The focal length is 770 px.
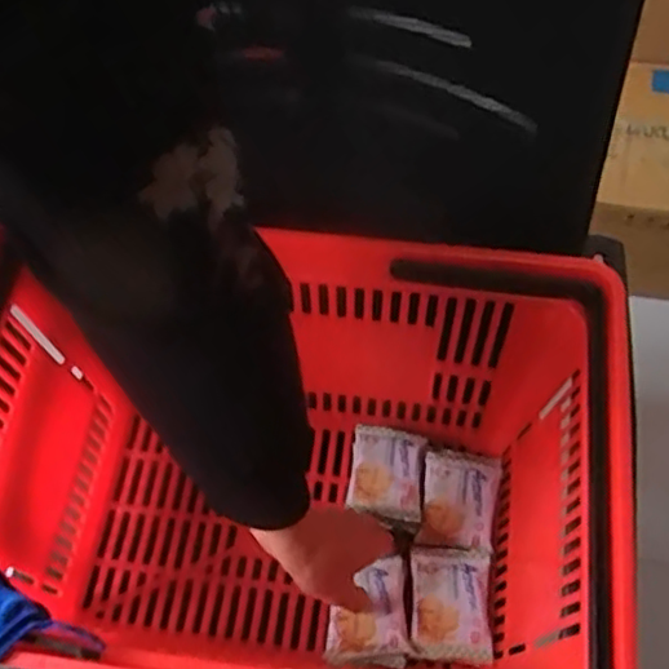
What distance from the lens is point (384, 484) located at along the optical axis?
0.69 m

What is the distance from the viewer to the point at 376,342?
0.65 meters

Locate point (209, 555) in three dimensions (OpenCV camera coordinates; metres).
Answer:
(-0.115, 0.204, 0.701)

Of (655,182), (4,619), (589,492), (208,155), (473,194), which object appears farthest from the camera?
(655,182)

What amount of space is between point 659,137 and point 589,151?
607 mm

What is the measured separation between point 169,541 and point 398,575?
0.705 feet

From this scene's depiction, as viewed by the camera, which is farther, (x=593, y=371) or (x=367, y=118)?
(x=367, y=118)

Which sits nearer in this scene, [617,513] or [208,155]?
[208,155]

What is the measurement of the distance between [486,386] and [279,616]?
270 millimetres

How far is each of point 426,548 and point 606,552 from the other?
0.23 metres

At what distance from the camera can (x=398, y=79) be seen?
64.8 cm

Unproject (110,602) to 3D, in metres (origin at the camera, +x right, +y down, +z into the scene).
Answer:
(-0.201, 0.240, 0.681)

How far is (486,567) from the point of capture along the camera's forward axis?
655 millimetres

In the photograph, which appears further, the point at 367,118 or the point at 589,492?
the point at 367,118

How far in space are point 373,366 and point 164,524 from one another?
24.8 centimetres

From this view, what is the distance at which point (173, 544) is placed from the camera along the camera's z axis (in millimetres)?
708

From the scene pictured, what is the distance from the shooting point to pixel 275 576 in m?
0.69

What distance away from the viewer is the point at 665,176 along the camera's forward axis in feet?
3.58

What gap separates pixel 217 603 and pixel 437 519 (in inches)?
8.22

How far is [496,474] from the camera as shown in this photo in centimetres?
68.4

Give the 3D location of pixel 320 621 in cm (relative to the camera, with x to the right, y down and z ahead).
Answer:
(-1.2, 25.0, 66.2)

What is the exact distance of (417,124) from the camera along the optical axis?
66.6 cm

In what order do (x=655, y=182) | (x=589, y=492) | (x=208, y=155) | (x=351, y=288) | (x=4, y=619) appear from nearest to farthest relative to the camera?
(x=208, y=155)
(x=4, y=619)
(x=589, y=492)
(x=351, y=288)
(x=655, y=182)
